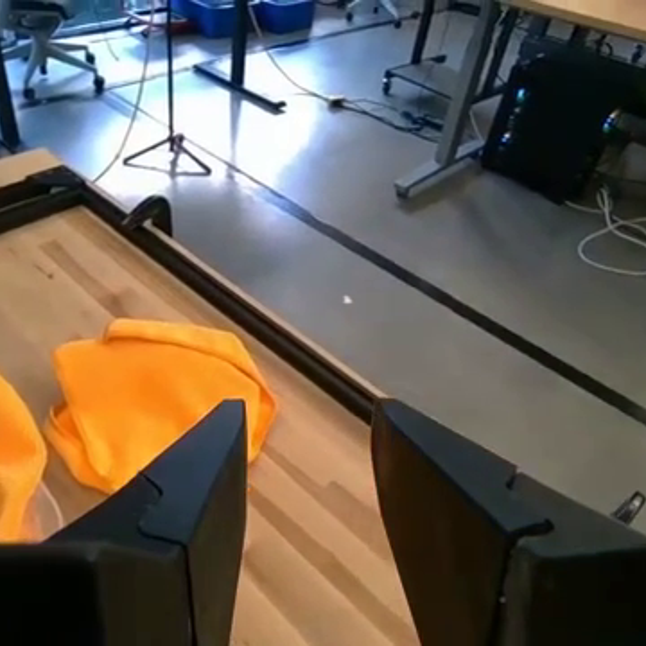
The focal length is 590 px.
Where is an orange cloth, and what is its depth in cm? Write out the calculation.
Location: (149, 375)
Endpoints: (49, 421), (257, 373)
Span in the image = sqrt((257 - 49)**2 + (421 - 373)**2) = 213 px
Physical span ~ 18.8 cm
Distance = focal length * physical span / span in the image = 590 * 18.8 / 213 = 52.1 cm
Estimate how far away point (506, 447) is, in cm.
165.3
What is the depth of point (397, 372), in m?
1.849
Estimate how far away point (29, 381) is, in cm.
56.3
